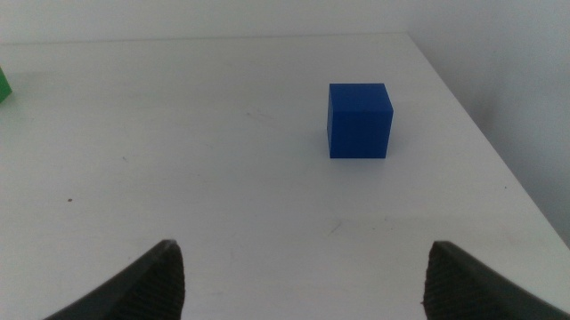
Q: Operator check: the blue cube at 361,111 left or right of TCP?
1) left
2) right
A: 2
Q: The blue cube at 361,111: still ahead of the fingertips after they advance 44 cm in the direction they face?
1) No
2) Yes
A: 1
